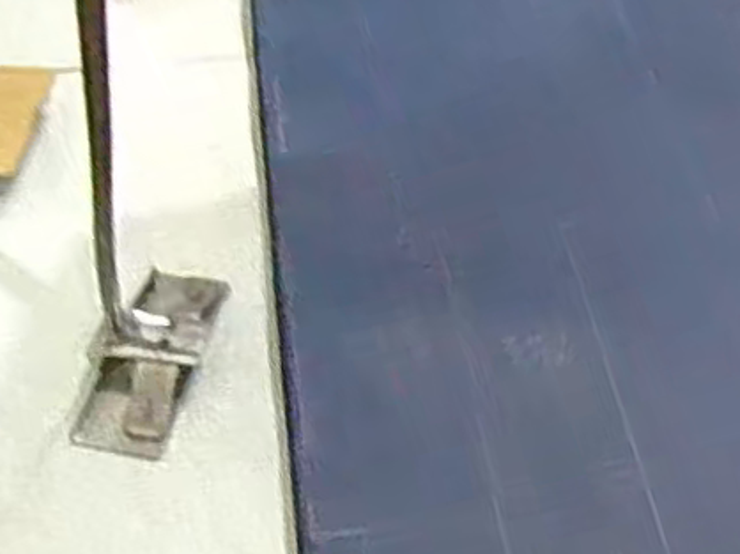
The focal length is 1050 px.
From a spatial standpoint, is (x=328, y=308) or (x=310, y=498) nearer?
(x=310, y=498)

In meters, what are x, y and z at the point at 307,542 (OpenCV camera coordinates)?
(-0.029, 0.125, 0.496)

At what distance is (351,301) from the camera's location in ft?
1.970

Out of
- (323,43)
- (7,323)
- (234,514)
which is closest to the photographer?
(234,514)

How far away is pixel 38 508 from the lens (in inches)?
19.92

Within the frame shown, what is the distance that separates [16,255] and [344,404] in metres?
0.205

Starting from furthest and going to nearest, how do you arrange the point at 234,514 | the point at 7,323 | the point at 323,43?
the point at 323,43
the point at 7,323
the point at 234,514

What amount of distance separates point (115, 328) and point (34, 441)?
6.8cm

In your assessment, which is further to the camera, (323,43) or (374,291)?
(323,43)

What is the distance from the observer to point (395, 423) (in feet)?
1.810

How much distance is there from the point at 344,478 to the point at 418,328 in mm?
107

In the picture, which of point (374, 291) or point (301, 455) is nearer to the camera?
point (301, 455)

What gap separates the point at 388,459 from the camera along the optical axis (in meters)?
0.537

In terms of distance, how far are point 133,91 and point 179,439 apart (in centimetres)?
27.0

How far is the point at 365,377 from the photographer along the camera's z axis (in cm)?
56.8

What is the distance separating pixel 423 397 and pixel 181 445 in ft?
0.426

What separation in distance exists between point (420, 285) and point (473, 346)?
5.0 cm

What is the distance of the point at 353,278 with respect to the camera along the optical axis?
0.618m

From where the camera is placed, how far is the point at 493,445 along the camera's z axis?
552 mm

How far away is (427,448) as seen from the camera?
0.546m

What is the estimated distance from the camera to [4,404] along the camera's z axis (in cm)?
54.4

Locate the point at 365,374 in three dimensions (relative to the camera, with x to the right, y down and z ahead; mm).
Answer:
(-2, 53, 570)

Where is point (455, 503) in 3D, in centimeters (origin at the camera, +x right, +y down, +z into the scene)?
(4.3, 11.4, 52.4)
